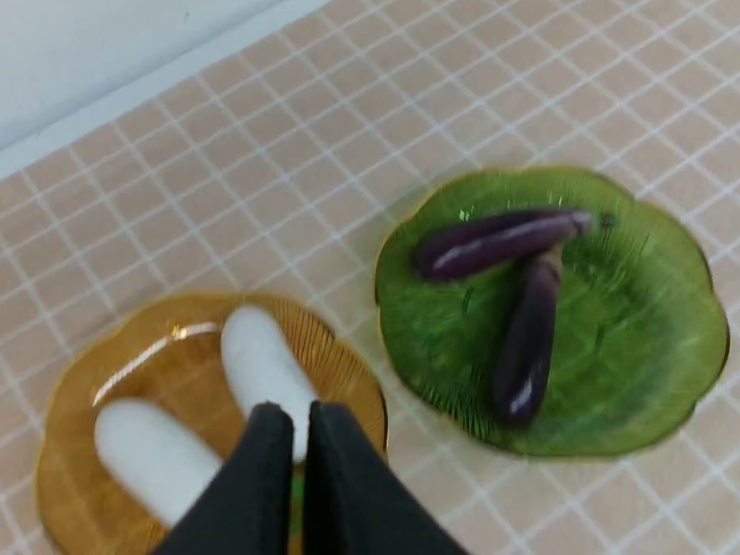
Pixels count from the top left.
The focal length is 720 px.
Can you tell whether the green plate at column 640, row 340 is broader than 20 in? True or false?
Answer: False.
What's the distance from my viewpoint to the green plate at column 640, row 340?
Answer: Approx. 21.5 in.
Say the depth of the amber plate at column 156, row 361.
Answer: Approx. 21.8 in.
